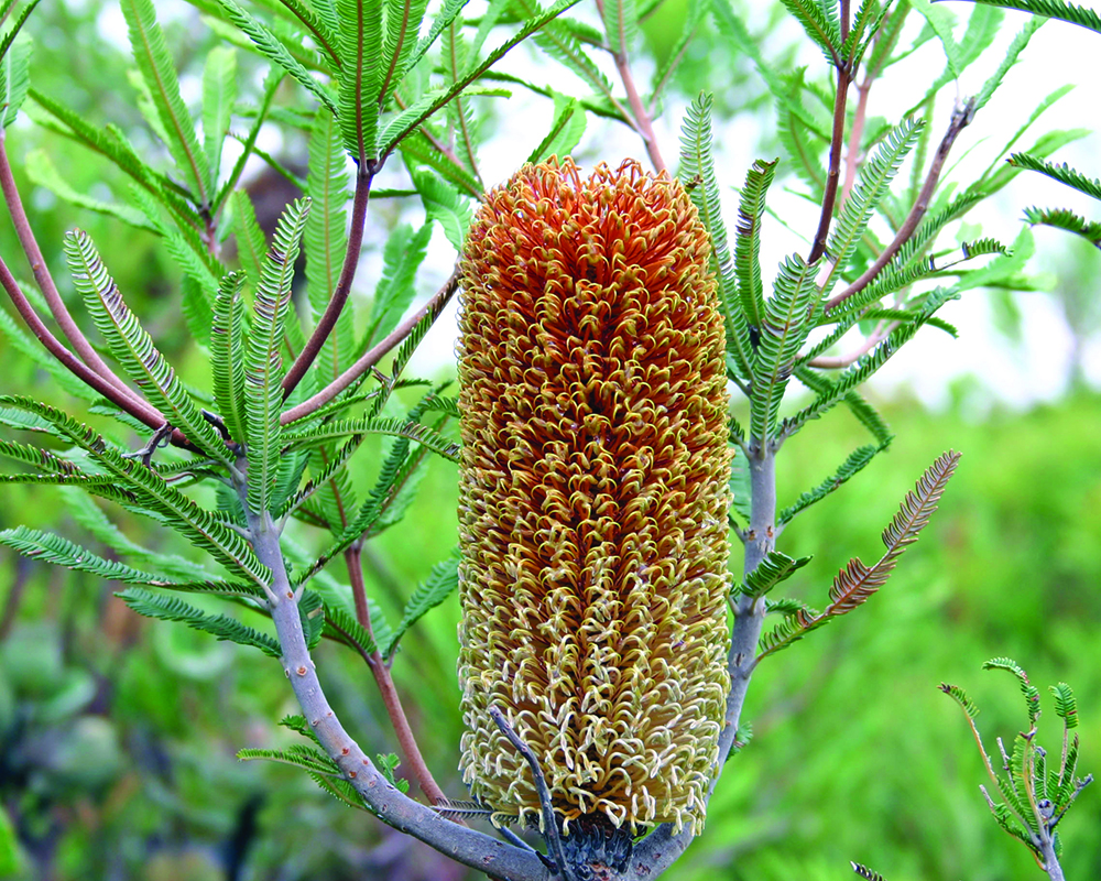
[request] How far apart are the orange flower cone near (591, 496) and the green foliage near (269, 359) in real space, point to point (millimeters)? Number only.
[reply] 93
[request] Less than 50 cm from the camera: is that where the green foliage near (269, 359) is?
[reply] yep
